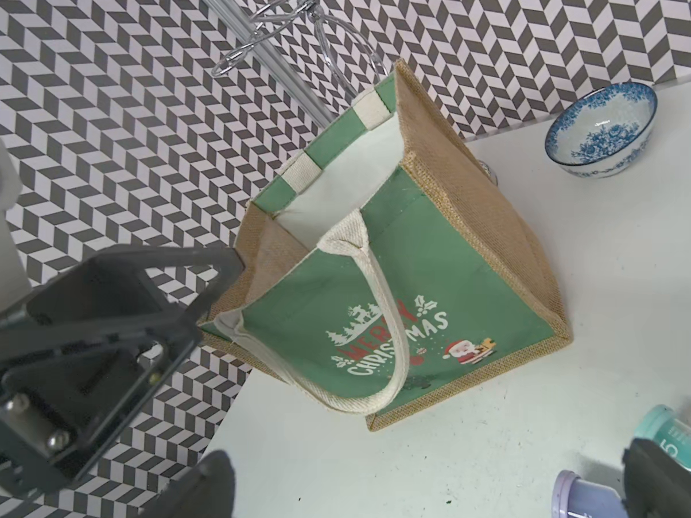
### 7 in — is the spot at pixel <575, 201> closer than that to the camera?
Nope

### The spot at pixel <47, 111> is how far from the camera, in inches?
25.0 in

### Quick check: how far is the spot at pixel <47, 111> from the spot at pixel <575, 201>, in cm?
75.4 cm

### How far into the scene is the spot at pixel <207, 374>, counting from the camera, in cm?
77.9 cm

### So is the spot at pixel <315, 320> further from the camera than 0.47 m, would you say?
Nope

